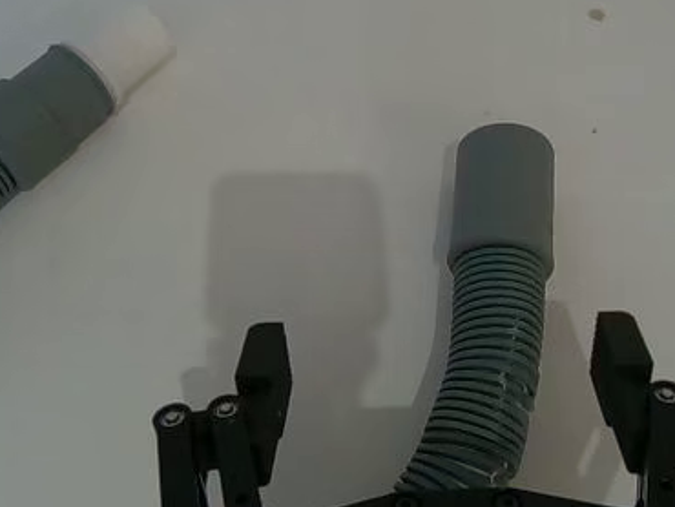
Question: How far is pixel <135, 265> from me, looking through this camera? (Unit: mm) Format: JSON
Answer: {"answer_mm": 220}

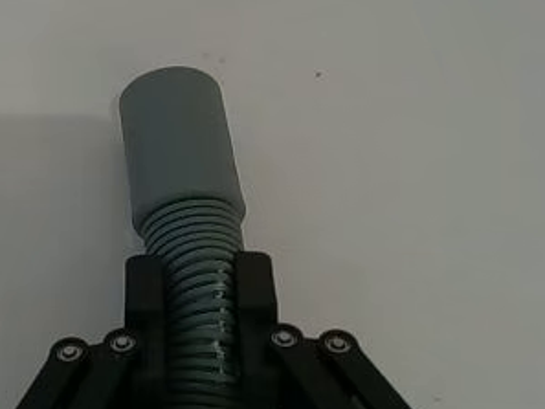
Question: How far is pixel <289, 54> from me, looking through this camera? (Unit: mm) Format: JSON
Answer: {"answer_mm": 241}

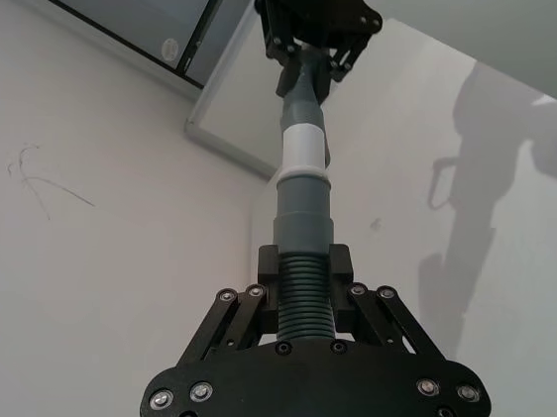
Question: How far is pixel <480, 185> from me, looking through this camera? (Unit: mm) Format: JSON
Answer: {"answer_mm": 370}

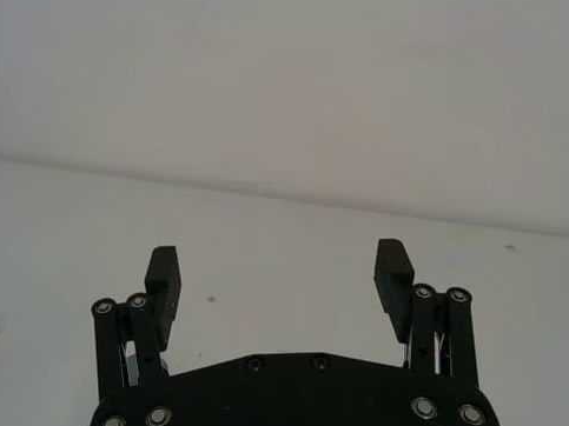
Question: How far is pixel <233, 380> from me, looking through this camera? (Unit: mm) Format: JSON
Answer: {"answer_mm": 112}

